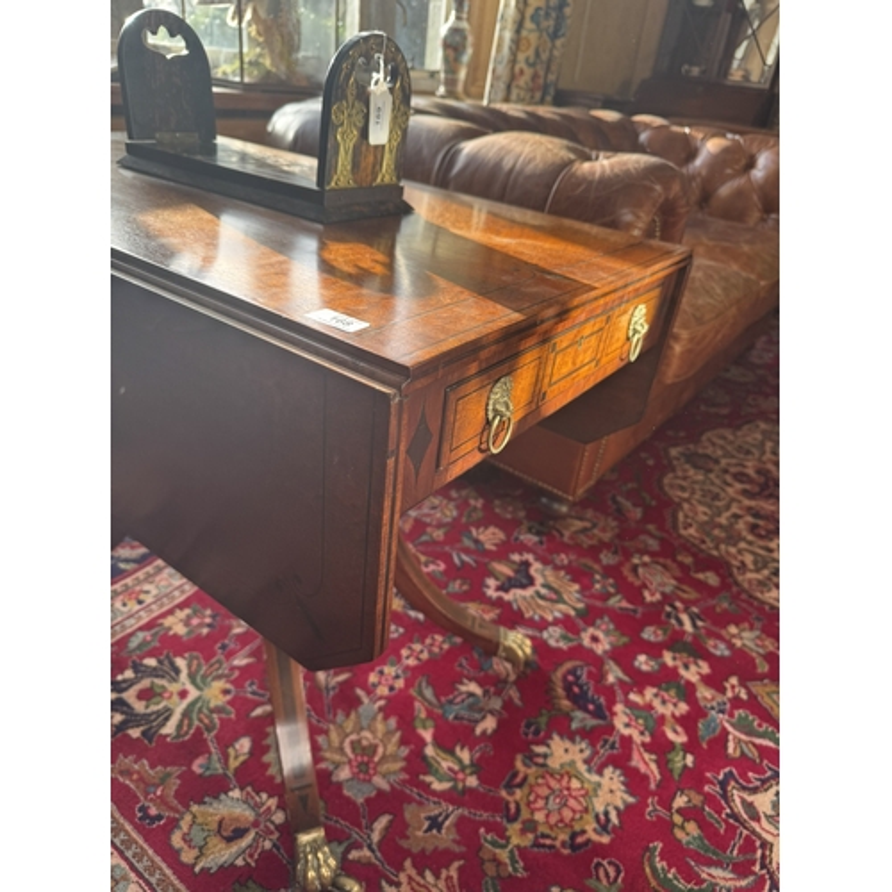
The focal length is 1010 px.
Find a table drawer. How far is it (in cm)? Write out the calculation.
Location: (545, 379)
Edges: (439, 450), (660, 304)
Span in pixels = √((660 − 439)² + (450 − 304)²) = 265 px
True span ≈ 39.6 cm
Depth = focal length × true span ÷ span in pixels = 1010 × 39.6 ÷ 265 = 150.9 cm
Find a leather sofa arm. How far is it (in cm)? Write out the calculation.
Location: (557, 179)
Edges: (407, 147), (685, 207)
Span in pixels = √((685 − 407)² + (207 − 147)²) = 284 px
True span ≈ 59.8 cm
Depth = focal length × true span ÷ span in pixels = 1010 × 59.8 ÷ 284 = 212.7 cm
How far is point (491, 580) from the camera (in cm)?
225.5
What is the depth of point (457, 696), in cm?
193.8
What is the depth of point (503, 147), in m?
2.206
